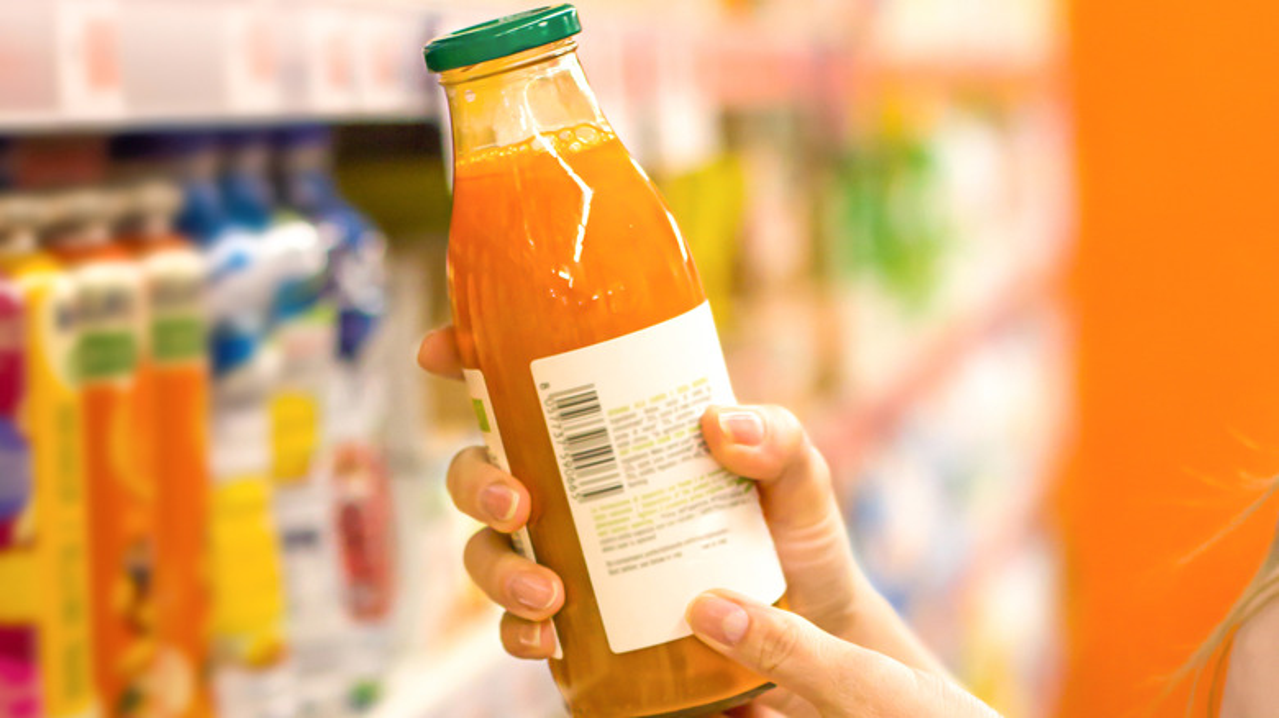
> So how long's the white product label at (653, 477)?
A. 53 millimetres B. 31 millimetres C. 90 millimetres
C
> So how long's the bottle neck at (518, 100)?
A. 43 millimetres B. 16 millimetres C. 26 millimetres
A
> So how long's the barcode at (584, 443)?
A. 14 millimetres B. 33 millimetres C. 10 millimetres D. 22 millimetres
B
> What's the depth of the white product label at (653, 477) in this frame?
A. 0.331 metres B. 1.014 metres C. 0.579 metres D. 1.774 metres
C
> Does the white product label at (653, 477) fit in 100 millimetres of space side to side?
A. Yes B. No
A
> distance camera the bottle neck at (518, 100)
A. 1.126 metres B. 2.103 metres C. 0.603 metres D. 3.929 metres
C
